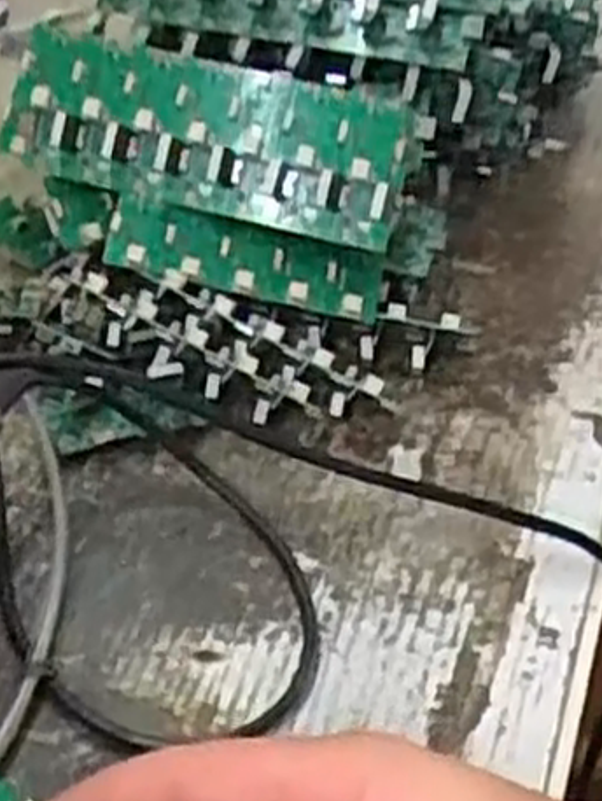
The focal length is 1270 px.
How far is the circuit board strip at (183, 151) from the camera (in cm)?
46.2
